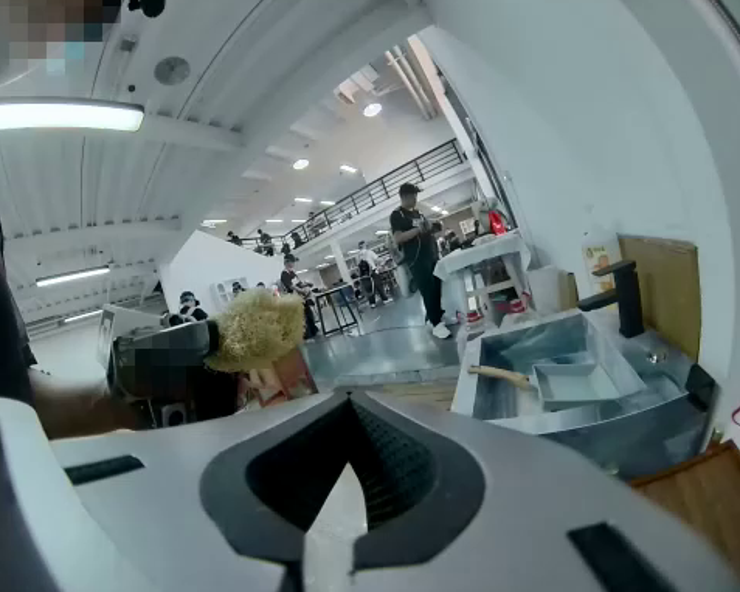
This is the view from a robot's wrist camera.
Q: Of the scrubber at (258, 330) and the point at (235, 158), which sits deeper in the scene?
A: My answer is the point at (235, 158).
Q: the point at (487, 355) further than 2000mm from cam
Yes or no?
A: no
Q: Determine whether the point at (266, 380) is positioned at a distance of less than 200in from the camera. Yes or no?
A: yes
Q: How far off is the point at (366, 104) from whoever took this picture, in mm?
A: Its depth is about 4893mm.
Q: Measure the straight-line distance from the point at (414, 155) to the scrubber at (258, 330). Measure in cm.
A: About 700.1cm apart.
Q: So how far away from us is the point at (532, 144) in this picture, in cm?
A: Somewhere near 92.1cm.
